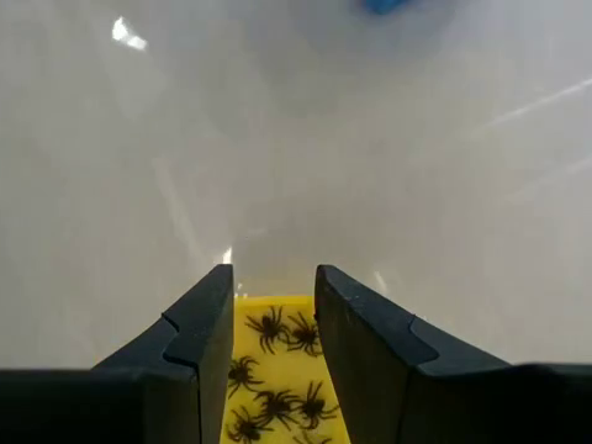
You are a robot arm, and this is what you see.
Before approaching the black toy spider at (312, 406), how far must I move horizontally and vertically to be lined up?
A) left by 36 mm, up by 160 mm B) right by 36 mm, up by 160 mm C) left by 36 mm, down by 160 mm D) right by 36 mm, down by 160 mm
D)
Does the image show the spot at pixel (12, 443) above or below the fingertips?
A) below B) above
A)
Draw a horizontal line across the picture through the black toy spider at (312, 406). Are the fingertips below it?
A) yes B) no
B)
